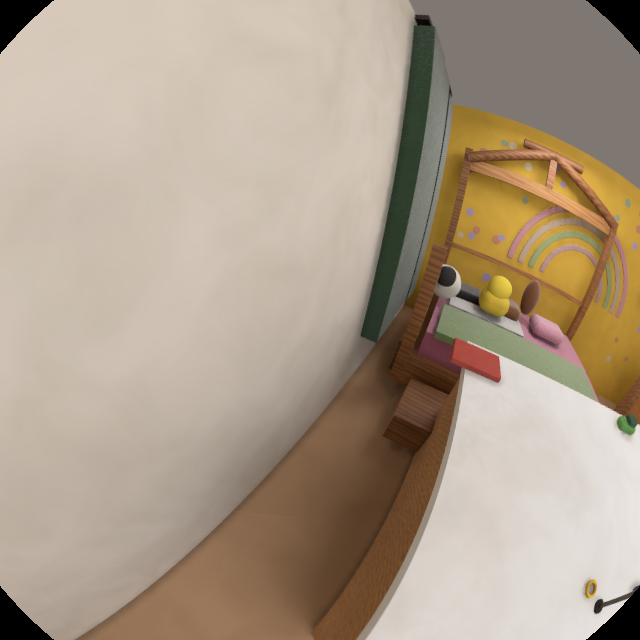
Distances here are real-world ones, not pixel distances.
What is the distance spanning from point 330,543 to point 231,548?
0.48 m

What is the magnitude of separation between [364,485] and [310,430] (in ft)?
1.60

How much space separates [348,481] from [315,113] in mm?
1613

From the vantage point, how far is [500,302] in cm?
163.5

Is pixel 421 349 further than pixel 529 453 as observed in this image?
Yes

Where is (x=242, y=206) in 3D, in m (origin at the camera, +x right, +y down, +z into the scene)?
(-0.157, -0.230, 0.457)

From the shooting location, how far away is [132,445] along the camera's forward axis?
0.39 metres

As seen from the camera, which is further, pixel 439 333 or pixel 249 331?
pixel 439 333

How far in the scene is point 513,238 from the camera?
2052mm

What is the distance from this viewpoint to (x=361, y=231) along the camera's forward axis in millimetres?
1031

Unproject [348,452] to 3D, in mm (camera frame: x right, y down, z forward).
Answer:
(173, 804, 1371)

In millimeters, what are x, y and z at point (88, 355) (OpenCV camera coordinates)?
(-368, 56, 276)

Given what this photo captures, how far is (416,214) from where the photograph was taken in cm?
130.1

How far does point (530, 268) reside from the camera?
205.2cm

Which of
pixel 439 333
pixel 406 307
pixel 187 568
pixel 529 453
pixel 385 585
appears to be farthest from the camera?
pixel 406 307

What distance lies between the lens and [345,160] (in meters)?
0.70

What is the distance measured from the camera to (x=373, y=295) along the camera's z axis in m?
1.47

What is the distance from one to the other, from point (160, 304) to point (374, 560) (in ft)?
3.80

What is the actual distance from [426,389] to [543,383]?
0.77 m

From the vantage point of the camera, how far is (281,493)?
1102mm

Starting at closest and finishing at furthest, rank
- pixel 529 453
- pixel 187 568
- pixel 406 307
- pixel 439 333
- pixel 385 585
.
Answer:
pixel 385 585 < pixel 529 453 < pixel 187 568 < pixel 439 333 < pixel 406 307

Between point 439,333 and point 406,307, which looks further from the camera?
point 406,307

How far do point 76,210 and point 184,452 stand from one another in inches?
24.56
